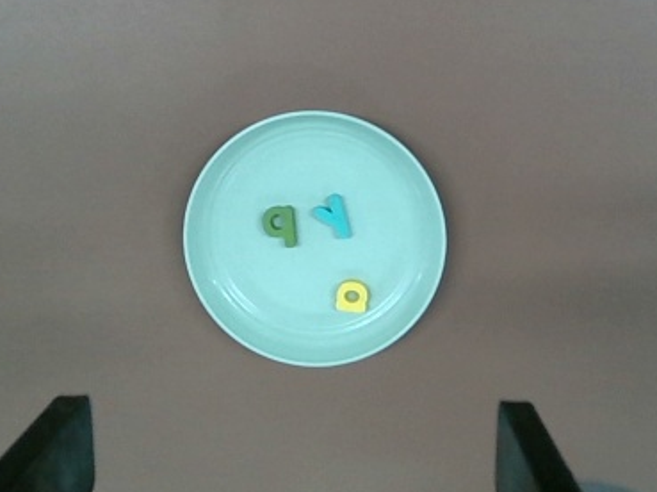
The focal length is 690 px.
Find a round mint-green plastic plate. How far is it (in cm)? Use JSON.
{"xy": [264, 287], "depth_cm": 55.0}
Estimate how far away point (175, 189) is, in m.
0.544
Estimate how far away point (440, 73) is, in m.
0.523
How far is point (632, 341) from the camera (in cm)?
55.0
